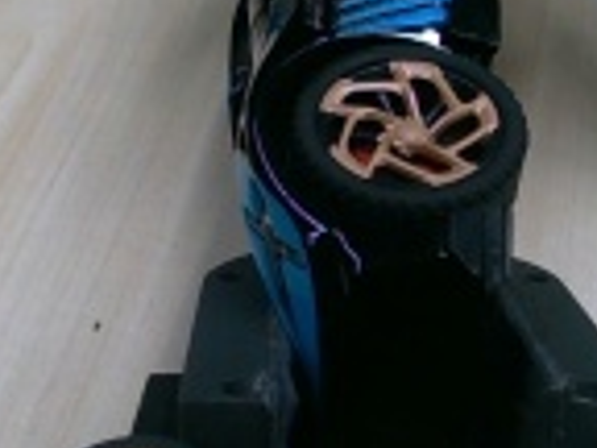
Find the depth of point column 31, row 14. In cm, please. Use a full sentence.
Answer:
The estimated depth of point column 31, row 14 from the camera is 19.6 cm.
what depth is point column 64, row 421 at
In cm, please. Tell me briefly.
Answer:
The depth of point column 64, row 421 is 13.6 cm.
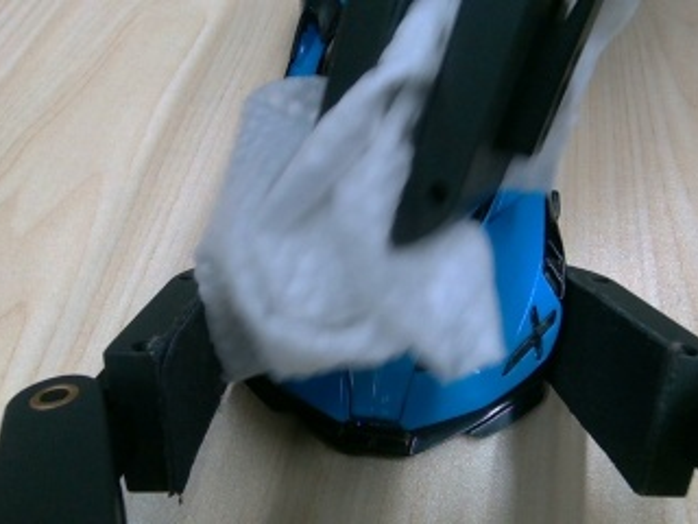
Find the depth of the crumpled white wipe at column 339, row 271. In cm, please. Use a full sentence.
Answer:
The estimated depth of the crumpled white wipe at column 339, row 271 from the camera is 6.5 cm.
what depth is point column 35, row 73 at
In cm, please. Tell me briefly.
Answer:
The depth of point column 35, row 73 is 16.0 cm.
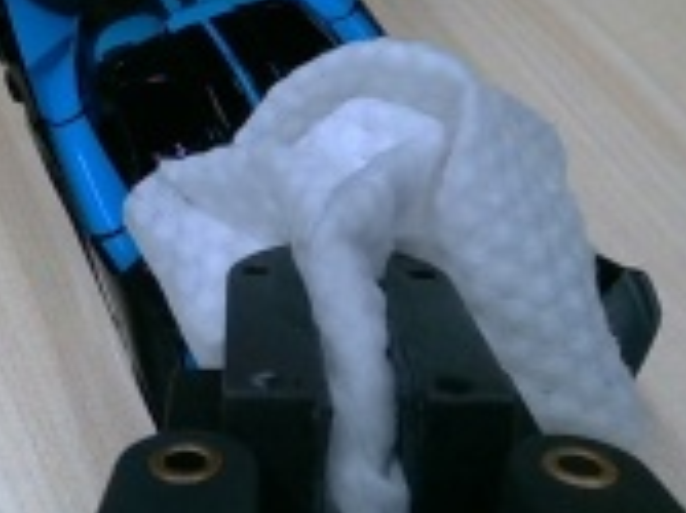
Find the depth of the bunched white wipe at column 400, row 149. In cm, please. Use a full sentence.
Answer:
The estimated depth of the bunched white wipe at column 400, row 149 from the camera is 9.4 cm.
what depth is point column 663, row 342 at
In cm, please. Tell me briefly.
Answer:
The depth of point column 663, row 342 is 15.8 cm.
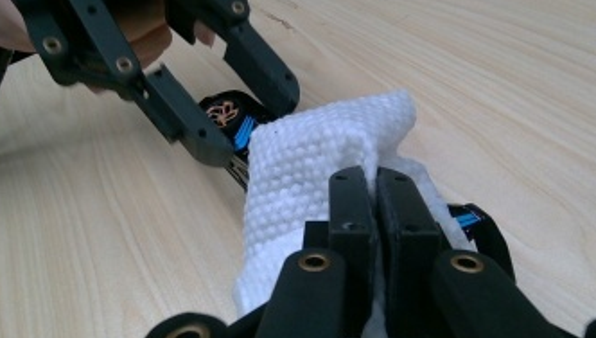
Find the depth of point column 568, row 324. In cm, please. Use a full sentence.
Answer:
The estimated depth of point column 568, row 324 from the camera is 13.6 cm.
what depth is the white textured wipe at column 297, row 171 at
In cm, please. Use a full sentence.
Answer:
The depth of the white textured wipe at column 297, row 171 is 9.7 cm.
